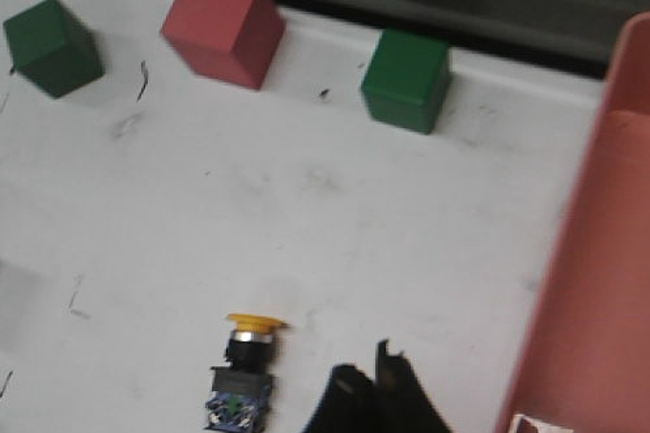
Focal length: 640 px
[request] Is a rightward sweep from the image centre the one that risks meeting the pink cube @ (224, 22)?
[reply] no
[request] If the green cube @ (55, 55) should be pushed toward the pink cube @ (224, 22), do the fingers go on its left or right side in the camera image?
[reply] left
